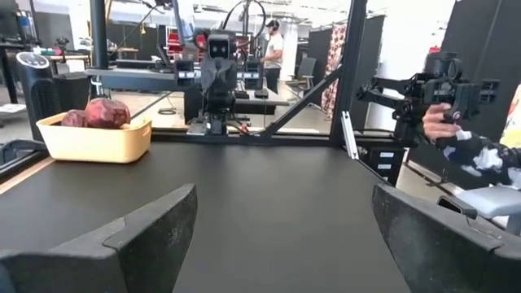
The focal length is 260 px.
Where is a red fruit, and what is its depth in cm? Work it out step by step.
Position in the image: (75, 119)
Endpoints: (63, 118), (86, 118)
Size in the image = 86 - 63 = 23 px
Physical size ≈ 4.7 cm
Distance from the camera = focal length × physical size / size in the image = 260 × 4.7 / 23 = 53.1 cm
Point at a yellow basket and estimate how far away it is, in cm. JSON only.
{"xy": [76, 143], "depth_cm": 53.5}
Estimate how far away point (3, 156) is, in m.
0.526
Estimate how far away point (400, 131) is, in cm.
87.0
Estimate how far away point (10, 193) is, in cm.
42.9
